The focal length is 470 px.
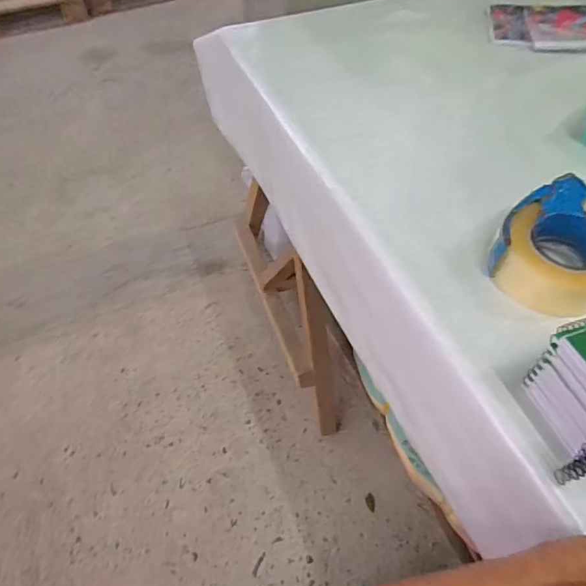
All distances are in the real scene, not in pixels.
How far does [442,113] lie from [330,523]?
36.11 inches

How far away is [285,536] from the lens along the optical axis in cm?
109.7

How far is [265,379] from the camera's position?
1360 millimetres

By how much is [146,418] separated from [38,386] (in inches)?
13.82

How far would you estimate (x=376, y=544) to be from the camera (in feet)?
3.609

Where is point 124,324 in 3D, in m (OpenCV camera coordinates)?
(-0.543, 0.102, 1.470)

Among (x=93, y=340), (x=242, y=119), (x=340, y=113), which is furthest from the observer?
(x=93, y=340)

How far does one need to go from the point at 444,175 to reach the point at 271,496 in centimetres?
86.4

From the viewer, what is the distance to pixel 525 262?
0.547 metres

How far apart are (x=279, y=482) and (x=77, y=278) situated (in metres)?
0.967

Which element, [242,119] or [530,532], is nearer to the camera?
[530,532]

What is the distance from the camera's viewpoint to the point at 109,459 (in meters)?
1.174

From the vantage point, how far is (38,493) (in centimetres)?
111.4

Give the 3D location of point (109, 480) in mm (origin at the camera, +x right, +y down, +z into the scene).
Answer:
(-463, 473, 1142)

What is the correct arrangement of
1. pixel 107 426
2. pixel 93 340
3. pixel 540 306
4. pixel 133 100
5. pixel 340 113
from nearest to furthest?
pixel 540 306 → pixel 340 113 → pixel 107 426 → pixel 93 340 → pixel 133 100

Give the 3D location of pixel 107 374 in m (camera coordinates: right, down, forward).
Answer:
(-0.552, 0.243, 1.352)

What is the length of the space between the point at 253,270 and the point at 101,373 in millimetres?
546

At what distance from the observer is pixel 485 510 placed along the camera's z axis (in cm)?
50.9

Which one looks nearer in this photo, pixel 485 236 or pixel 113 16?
pixel 485 236

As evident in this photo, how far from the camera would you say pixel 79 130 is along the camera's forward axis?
1.938 meters

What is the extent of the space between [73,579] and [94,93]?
1.914 m

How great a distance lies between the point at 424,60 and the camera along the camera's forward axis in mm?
860

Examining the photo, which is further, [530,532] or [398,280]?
[398,280]
